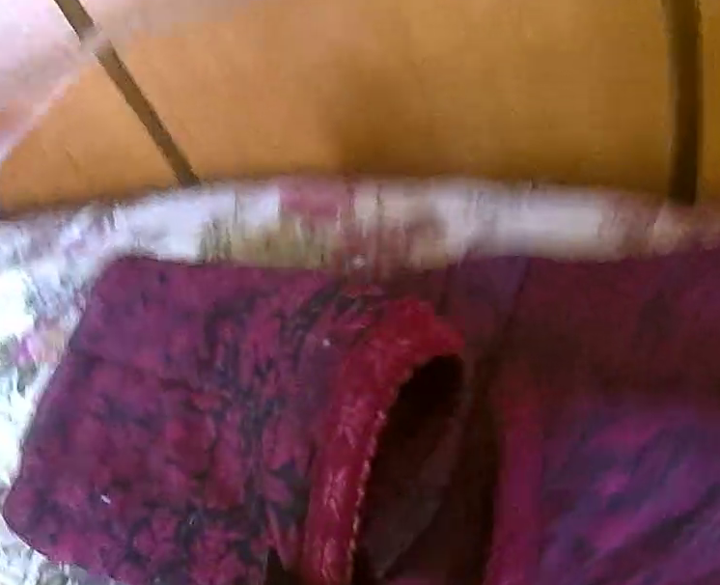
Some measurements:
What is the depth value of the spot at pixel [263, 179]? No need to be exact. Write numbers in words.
Forty-one centimetres.
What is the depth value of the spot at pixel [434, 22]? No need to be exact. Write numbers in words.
Twenty-eight centimetres.
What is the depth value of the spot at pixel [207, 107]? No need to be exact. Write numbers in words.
Thirty-eight centimetres.
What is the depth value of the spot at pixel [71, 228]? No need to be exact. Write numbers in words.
Forty-seven centimetres.
